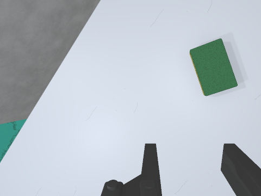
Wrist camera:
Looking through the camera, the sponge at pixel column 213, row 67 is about 32.8 centimetres away.
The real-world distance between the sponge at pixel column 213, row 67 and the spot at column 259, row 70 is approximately 8.4 centimetres.
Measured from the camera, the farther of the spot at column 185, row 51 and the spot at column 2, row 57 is the spot at column 2, row 57.
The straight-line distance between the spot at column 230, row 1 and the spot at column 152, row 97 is 22.3 centimetres.
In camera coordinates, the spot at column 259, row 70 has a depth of 33.1 centimetres.
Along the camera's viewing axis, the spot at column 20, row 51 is 66.1 centimetres out.
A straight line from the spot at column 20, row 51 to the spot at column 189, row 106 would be 58.0 centimetres long.
